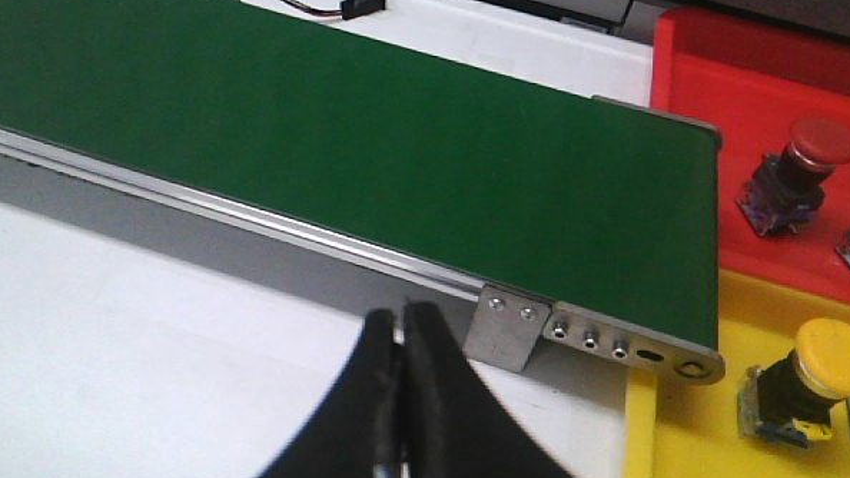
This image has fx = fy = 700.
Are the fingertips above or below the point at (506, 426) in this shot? above
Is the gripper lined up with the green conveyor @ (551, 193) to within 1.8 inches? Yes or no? no
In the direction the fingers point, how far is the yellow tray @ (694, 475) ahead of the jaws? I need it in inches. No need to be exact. 7 inches
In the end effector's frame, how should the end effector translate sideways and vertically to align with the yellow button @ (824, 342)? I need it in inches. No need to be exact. right 8 inches; down 5 inches
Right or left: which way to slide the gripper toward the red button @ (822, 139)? right
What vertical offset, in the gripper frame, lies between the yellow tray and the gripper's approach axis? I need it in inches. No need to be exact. down 8 inches
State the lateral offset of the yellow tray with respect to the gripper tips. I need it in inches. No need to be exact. right 6 inches
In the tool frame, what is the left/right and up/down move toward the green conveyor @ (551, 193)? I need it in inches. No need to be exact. right 3 inches; down 3 inches
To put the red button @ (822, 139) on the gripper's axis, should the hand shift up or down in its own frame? down
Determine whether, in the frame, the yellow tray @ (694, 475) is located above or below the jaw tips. below
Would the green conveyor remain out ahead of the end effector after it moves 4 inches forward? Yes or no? yes
